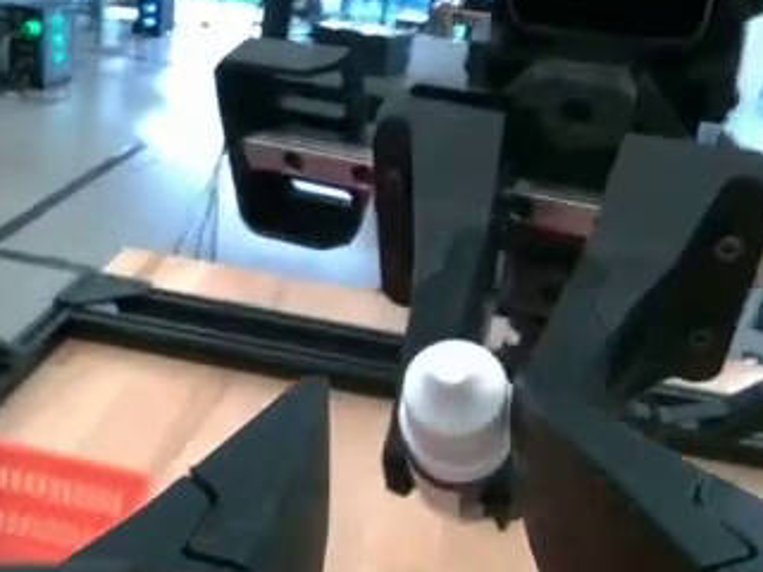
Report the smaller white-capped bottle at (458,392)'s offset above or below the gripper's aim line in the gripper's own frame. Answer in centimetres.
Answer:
up 0.4 cm
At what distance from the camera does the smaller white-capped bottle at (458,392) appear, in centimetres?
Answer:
around 10.3 cm
